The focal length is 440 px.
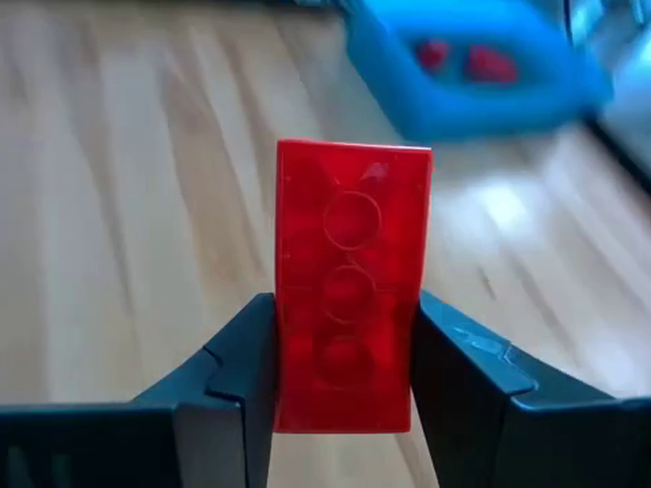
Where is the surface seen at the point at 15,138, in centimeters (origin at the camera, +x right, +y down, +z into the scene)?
(-20.7, -7.0, 28.5)

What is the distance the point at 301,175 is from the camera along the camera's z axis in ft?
0.282

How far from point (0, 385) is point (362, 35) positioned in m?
0.410

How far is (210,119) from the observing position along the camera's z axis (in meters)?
0.349

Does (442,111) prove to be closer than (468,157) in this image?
Yes

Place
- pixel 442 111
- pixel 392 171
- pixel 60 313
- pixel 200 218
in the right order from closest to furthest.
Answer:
pixel 392 171, pixel 60 313, pixel 200 218, pixel 442 111

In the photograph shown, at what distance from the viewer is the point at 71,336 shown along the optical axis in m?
0.232

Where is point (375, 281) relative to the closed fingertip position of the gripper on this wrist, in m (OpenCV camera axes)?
(0.004, -0.010, -0.018)

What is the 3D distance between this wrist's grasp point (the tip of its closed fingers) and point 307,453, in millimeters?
161

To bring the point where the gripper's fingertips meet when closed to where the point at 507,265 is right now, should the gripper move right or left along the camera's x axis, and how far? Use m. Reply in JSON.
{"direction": "right", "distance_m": 0.140}

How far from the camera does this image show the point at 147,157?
310 millimetres

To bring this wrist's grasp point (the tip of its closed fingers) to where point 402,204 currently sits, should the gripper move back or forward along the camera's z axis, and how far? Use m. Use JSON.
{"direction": "back", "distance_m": 0.021}

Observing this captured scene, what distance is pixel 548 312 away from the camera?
0.348 m

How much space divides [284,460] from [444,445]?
0.172m

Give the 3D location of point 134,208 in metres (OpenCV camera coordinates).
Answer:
(-0.126, -0.024, 0.286)

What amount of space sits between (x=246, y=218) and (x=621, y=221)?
37.1 centimetres

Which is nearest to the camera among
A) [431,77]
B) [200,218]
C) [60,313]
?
[60,313]

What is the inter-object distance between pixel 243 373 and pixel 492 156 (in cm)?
42.3

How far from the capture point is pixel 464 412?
7.7 cm

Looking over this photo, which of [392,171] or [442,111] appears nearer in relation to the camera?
[392,171]

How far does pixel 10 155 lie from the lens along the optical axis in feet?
0.912

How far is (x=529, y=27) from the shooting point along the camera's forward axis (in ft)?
1.769

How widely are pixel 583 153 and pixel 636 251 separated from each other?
12.5cm

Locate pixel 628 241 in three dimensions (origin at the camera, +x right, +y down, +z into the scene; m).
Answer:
(0.288, -0.002, 0.428)

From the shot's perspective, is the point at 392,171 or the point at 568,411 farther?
the point at 392,171

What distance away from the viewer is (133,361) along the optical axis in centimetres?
23.5
